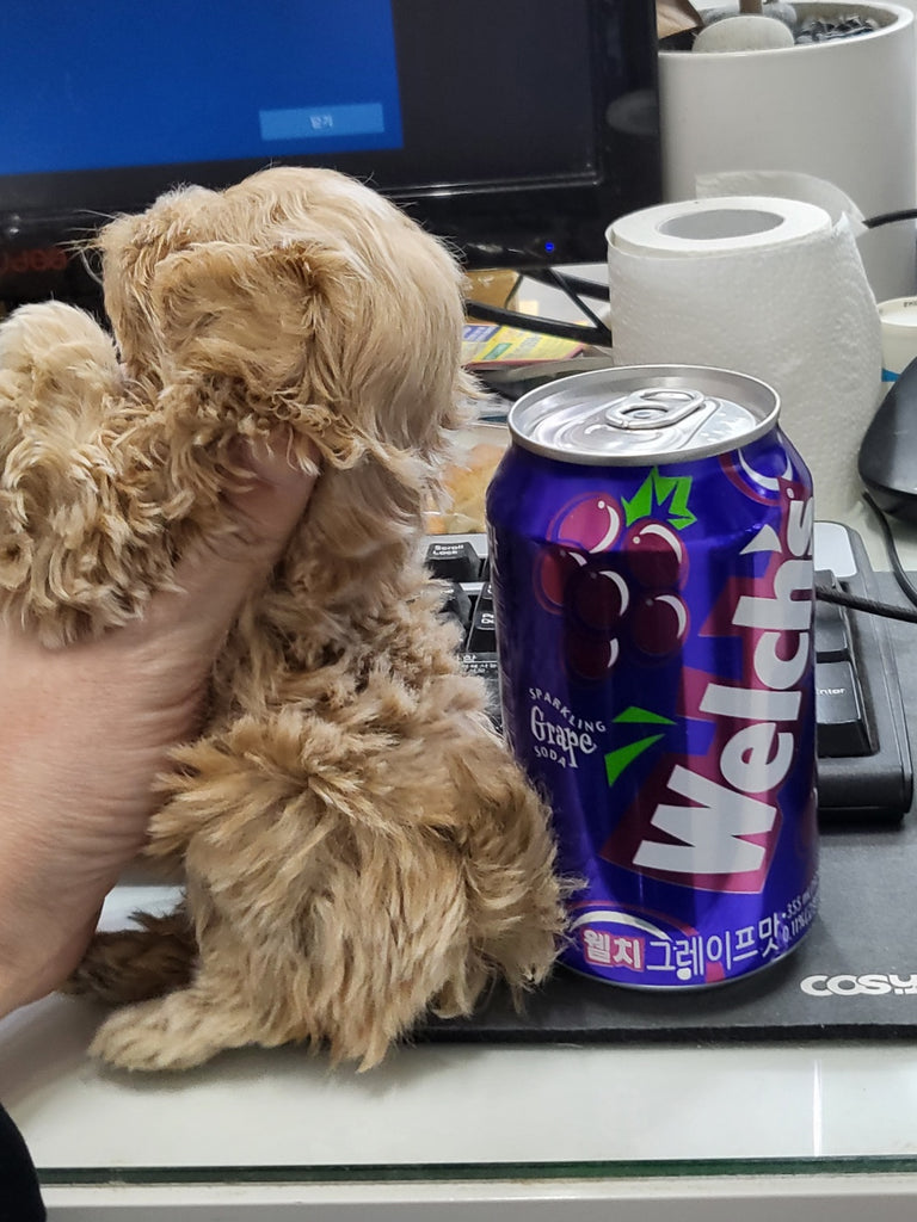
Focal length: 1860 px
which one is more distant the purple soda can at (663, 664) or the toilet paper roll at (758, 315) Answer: toilet paper roll
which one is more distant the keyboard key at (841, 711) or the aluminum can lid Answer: keyboard key
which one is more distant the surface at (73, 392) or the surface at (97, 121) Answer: surface at (97, 121)
